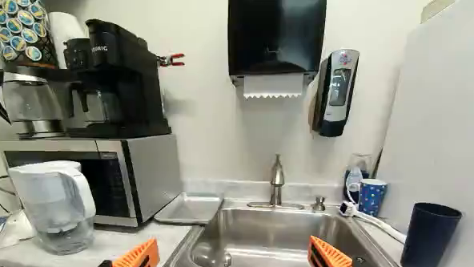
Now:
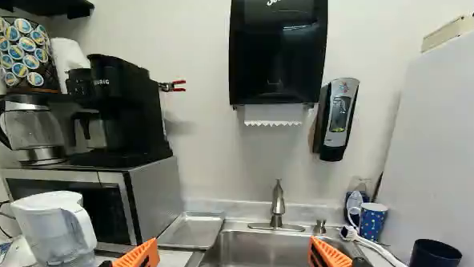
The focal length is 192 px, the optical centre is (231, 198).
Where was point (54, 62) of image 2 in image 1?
[53, 37]
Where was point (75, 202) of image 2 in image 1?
[74, 168]
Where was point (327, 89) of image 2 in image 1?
[327, 61]
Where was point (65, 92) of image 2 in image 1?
[63, 67]
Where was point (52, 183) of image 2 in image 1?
[50, 154]
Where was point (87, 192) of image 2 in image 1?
[86, 162]
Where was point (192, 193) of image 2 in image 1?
[191, 174]
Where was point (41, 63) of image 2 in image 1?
[39, 38]
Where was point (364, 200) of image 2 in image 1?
[364, 177]
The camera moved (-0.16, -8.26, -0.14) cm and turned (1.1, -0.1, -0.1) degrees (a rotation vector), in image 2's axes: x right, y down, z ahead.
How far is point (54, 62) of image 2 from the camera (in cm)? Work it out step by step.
In image 1: (53, 37)
Lens distortion: too large to triangulate
Depth ≈ 74.8 cm
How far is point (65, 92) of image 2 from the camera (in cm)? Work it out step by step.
In image 1: (63, 67)
Lens distortion: too large to triangulate
Depth ≈ 78.2 cm
